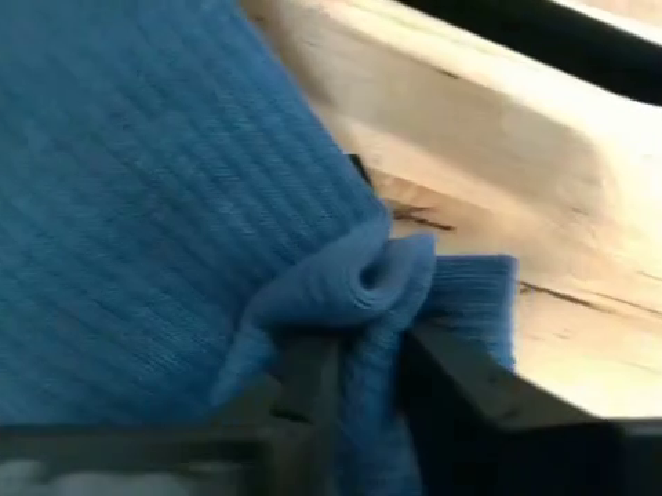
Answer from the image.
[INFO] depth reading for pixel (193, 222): 9.1 centimetres
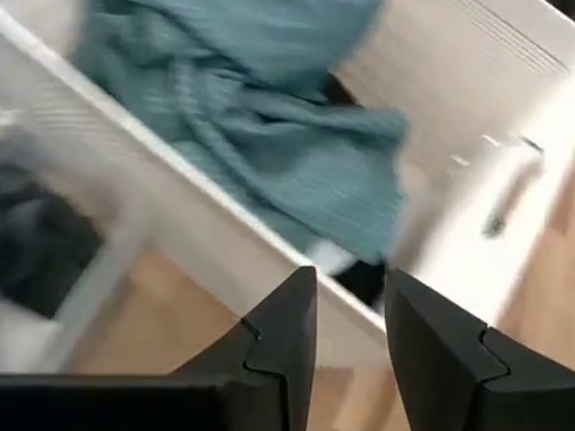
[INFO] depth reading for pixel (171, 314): 36.5 centimetres
